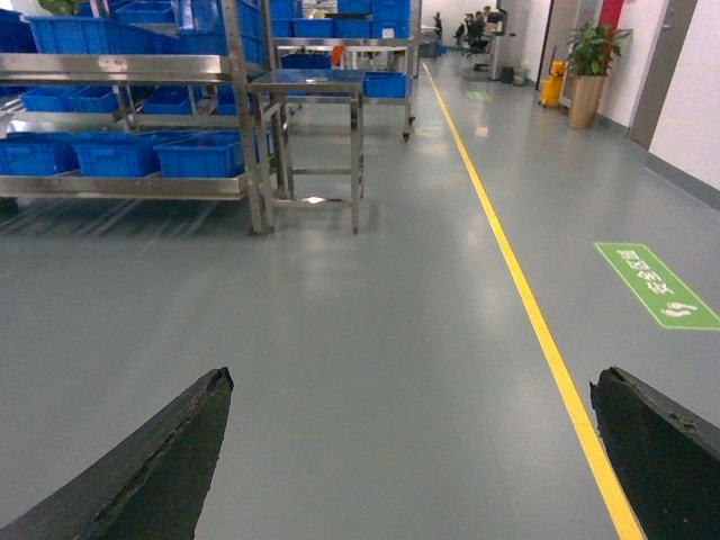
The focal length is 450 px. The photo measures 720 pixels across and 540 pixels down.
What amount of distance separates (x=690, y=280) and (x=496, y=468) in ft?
5.11

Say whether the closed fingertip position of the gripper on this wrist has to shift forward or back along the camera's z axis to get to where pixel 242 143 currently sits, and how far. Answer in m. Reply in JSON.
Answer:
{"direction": "forward", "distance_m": 2.137}

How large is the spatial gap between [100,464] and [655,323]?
84.44 inches

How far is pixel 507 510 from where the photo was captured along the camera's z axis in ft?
3.74

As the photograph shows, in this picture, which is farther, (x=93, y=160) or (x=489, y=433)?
(x=93, y=160)

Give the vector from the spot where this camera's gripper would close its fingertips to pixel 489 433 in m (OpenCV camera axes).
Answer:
(0.356, 0.435, 1.242)

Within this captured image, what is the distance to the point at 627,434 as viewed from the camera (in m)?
0.09

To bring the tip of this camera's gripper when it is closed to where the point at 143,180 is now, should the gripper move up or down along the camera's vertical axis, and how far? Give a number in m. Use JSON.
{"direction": "up", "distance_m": 0.515}

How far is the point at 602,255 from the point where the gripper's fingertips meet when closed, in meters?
2.54

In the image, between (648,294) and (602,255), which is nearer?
(648,294)

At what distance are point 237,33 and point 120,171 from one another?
2.984ft

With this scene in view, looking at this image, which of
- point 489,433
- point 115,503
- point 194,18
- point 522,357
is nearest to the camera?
point 115,503

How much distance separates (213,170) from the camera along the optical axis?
7.241ft

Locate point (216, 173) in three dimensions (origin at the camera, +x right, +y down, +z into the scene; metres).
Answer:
(-0.739, -0.523, 2.215)

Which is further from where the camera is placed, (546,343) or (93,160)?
(93,160)

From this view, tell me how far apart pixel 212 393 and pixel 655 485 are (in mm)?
85

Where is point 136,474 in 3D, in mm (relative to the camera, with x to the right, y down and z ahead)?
(-35, 29, 68)

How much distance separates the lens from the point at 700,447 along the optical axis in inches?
2.93

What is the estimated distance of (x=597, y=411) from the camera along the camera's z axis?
0.324ft

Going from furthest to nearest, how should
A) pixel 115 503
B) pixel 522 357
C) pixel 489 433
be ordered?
pixel 522 357, pixel 489 433, pixel 115 503

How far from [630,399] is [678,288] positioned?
240.9 centimetres

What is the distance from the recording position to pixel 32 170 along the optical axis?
230.6 cm

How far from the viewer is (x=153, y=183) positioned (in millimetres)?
2229

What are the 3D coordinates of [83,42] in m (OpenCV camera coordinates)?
(-1.234, -1.040, 1.962)

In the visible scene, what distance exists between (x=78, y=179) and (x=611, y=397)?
8.724ft

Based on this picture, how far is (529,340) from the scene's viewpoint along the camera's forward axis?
1.72 meters

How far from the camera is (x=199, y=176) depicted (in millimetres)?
2226
